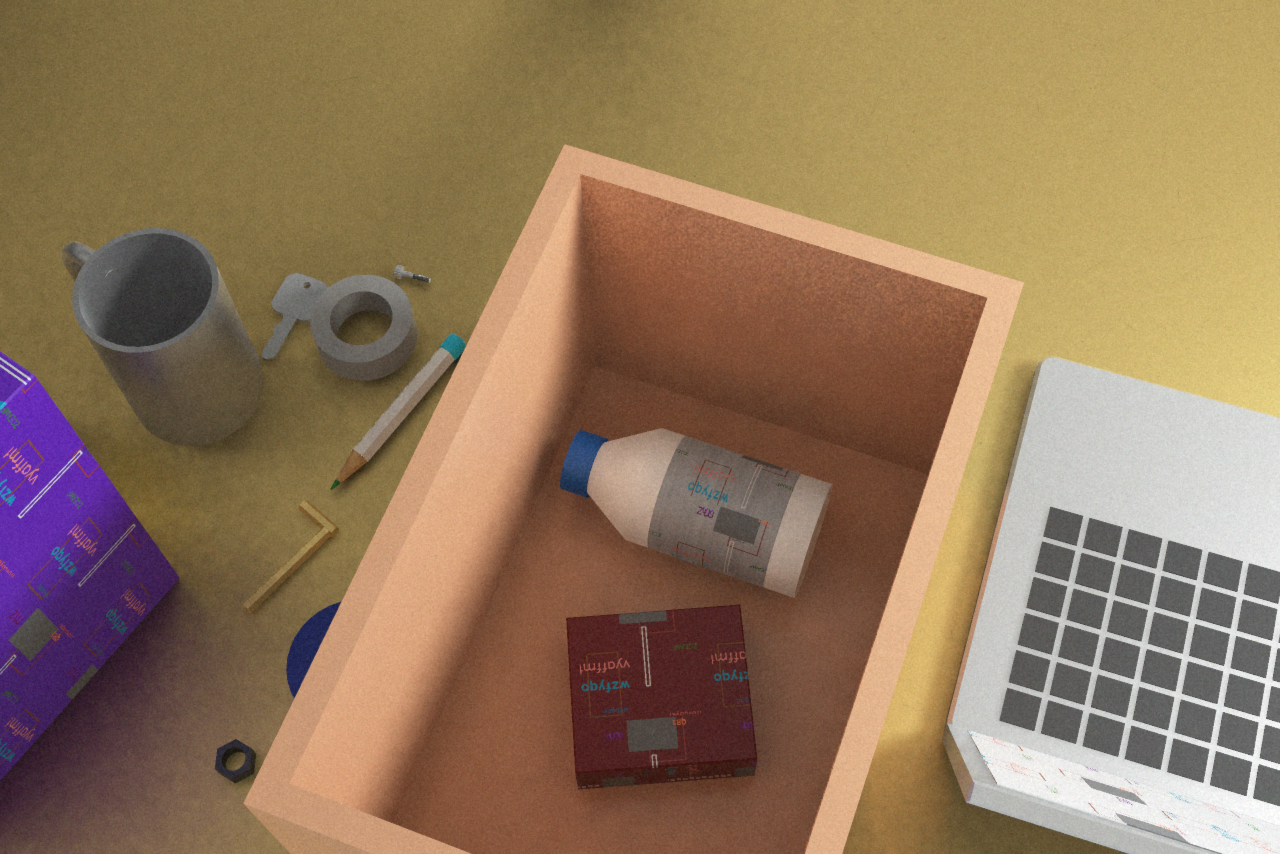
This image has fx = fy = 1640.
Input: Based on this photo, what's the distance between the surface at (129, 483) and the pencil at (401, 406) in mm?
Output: Around 140 millimetres.
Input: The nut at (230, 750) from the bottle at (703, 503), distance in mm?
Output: 243 millimetres
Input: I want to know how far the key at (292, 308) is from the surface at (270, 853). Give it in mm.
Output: Approximately 282 millimetres.
